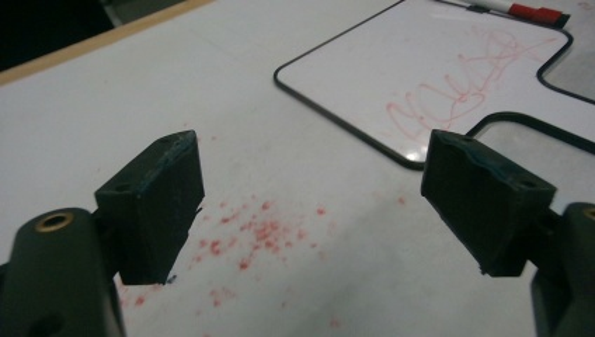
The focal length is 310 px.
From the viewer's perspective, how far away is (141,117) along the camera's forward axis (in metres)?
0.250

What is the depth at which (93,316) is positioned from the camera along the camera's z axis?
4.8cm

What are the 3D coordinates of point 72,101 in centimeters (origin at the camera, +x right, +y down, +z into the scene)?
(-20.7, -6.2, 27.8)

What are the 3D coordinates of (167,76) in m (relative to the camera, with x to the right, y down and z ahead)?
(-0.123, -0.087, 0.287)

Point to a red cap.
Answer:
(524,9)

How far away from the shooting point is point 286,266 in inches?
6.02

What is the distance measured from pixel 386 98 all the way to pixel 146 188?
18.9 cm

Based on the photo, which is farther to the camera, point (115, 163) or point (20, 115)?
point (20, 115)

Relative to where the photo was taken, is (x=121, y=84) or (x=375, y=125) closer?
(x=375, y=125)

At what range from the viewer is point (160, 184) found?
80 mm

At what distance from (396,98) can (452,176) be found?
0.141m

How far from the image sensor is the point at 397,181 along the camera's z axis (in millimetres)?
178

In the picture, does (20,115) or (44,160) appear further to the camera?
(20,115)

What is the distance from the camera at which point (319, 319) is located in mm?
135

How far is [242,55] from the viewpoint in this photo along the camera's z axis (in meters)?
0.297

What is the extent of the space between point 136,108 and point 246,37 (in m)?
0.136

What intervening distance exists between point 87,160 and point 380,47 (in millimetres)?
255

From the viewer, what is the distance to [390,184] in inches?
7.00
